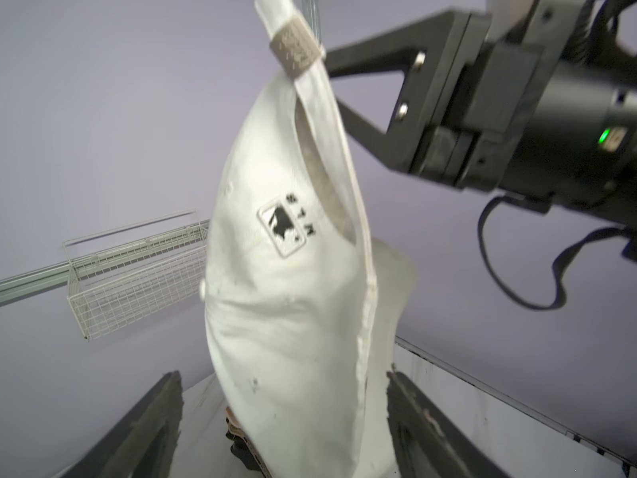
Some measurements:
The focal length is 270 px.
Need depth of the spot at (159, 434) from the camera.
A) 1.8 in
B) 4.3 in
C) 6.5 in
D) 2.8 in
D)
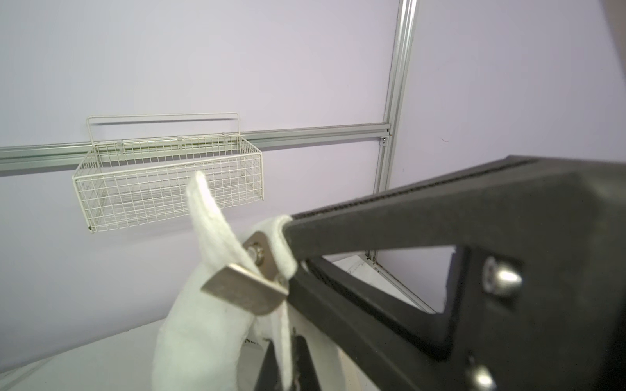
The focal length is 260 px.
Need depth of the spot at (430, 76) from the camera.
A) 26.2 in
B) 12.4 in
A)
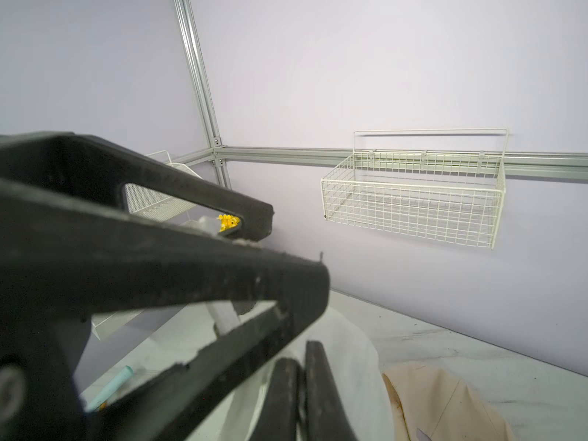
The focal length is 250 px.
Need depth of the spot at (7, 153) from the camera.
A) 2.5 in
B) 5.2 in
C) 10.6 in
A)
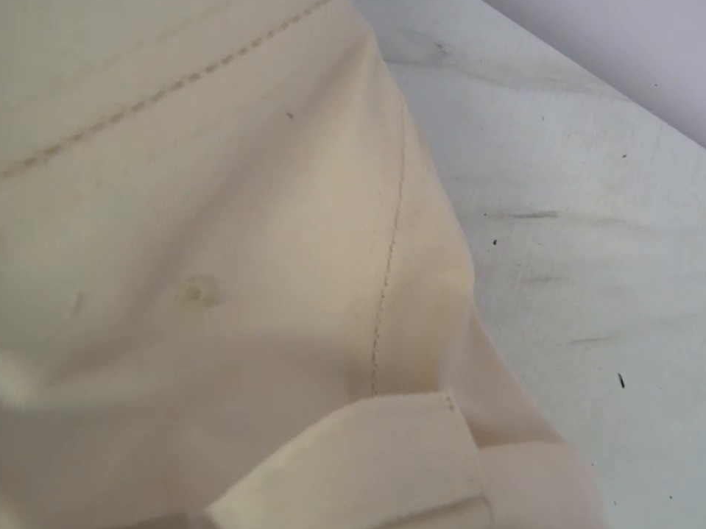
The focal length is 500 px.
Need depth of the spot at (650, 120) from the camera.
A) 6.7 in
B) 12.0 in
B)
